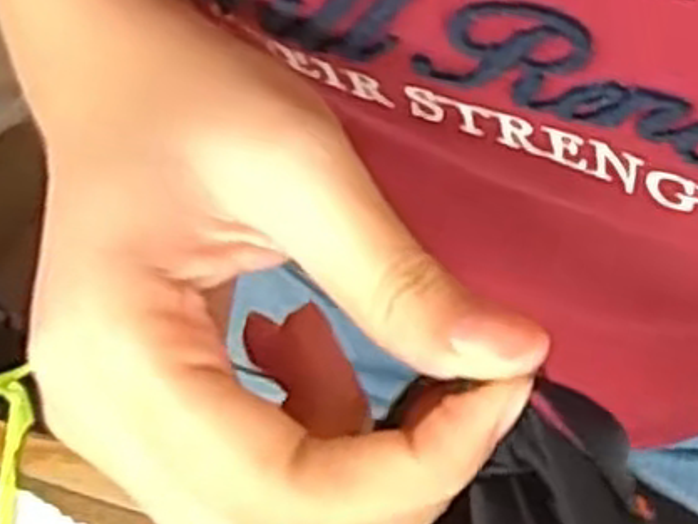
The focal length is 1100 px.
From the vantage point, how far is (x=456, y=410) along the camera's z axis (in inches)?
7.06

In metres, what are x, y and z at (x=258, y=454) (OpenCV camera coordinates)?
(-0.013, 0.030, 0.174)

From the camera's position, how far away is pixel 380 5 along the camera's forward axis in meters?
0.226

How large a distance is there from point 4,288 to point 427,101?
0.722 meters

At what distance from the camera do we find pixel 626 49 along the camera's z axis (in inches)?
8.03

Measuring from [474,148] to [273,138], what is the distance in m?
0.083

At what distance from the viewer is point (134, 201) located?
19.0 cm

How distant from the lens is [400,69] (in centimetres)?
24.5

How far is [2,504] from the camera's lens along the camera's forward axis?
448 mm

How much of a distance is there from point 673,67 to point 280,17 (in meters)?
0.087

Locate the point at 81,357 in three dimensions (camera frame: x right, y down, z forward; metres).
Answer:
(-0.041, 0.015, 0.182)

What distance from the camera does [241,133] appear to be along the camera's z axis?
0.197m

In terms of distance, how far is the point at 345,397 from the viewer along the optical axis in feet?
0.701

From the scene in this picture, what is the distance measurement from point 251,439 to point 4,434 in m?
0.313

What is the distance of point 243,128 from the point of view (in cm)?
19.7

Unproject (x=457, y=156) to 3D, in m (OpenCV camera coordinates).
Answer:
(0.027, -0.026, 0.273)
